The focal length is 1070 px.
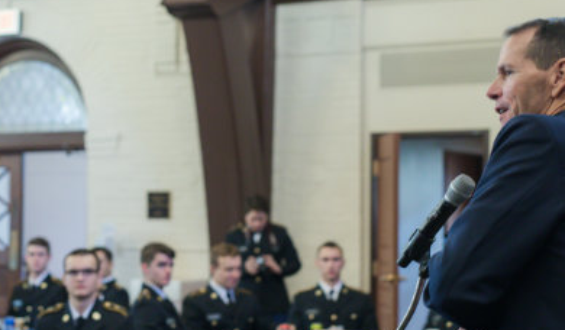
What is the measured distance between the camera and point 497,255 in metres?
1.72

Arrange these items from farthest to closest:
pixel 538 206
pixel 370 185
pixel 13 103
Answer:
pixel 13 103 → pixel 370 185 → pixel 538 206

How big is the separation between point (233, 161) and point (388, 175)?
1.30 metres

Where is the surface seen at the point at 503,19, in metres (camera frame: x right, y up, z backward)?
(1.76, 1.16, -8.65)

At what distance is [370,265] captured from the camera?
897 centimetres

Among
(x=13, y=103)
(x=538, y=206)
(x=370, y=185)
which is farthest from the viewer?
(x=13, y=103)

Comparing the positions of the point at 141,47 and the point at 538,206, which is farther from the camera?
the point at 141,47

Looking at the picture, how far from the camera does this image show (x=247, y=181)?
9.00m

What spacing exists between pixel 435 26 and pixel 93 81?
3.17 m

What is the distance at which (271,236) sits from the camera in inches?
327

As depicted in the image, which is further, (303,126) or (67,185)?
(67,185)

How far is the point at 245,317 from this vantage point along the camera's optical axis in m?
6.82

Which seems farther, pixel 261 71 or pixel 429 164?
pixel 429 164

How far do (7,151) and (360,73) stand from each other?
3.82 meters

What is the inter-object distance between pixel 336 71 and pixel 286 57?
1.56ft

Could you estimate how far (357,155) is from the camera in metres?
9.02

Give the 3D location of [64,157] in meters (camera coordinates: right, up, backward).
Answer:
(-2.51, 0.09, -12.21)

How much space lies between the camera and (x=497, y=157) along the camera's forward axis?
181 centimetres

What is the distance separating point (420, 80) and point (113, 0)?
297 centimetres

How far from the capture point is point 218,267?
22.1ft

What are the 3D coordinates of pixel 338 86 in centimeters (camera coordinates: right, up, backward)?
(47, 66, -907)

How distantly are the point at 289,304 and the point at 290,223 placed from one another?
0.91 m

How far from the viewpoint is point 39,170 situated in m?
12.1
